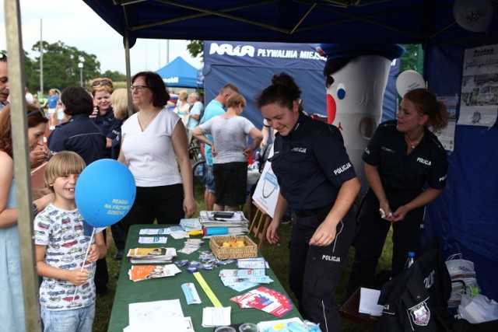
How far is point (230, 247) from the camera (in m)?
2.06
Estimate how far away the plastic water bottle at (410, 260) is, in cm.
229.7
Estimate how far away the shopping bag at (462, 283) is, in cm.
294.1
